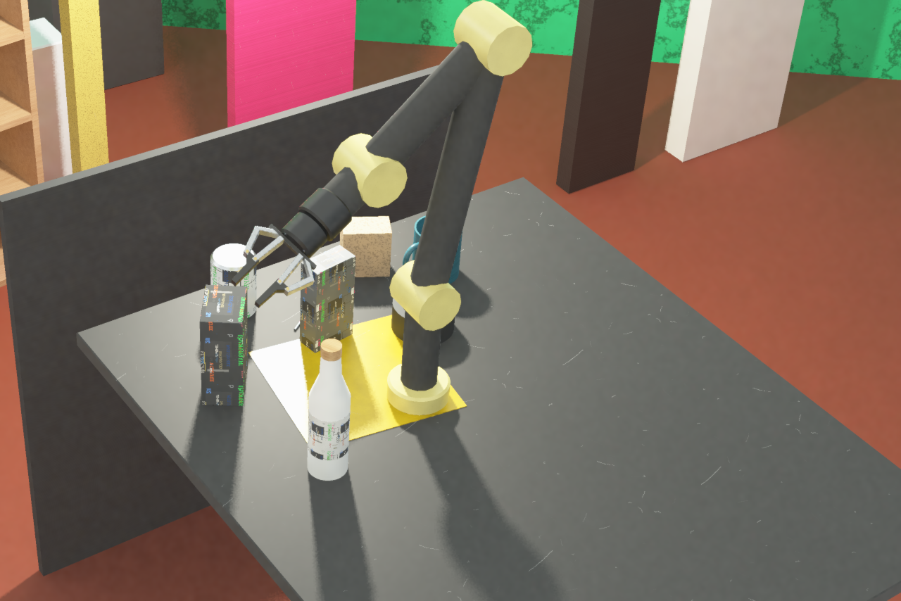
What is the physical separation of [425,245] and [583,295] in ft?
1.668

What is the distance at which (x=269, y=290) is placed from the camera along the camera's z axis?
2300mm

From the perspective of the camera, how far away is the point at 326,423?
2400mm

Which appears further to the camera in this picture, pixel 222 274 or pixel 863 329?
pixel 863 329

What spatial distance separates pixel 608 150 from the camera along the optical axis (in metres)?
4.527

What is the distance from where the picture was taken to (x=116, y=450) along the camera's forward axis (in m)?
3.241

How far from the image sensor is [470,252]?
9.690 ft

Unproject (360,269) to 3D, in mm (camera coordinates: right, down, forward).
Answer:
(-153, -53, 2861)

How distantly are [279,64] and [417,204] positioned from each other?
2.232 feet

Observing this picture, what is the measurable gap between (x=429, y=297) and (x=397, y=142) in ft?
0.825

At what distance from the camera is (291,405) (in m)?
2.594

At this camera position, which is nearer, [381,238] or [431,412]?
[431,412]

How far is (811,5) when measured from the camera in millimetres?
5023

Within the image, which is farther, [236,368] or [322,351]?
[236,368]

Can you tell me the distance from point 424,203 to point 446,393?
34.12 inches

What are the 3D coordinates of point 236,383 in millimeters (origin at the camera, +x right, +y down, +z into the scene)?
(-326, 127, 2559)

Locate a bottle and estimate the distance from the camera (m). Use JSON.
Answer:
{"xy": [329, 416], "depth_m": 2.393}

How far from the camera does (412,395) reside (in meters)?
2.579
